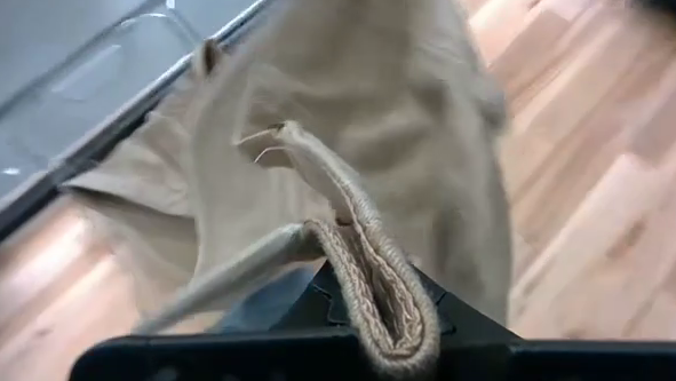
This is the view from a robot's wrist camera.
### Could you estimate how far the point at x=614, y=320 is from the camera? (in m) Number only.
0.323

### How far from the camera would you say the point at x=533, y=303 is? (in m) Number only.
0.334

### For this image, determine the depth of the point at x=661, y=125. (in m) Number only.
0.390

### What's the camera's distance to the point at x=587, y=92? (in m) Number only.
0.413

### how far away is the point at x=625, y=245 from the camera in this shot
(in m) Number only.
0.346

### Please report the distance between the lens and the point at x=577, y=185. (in m) Number only.
0.372

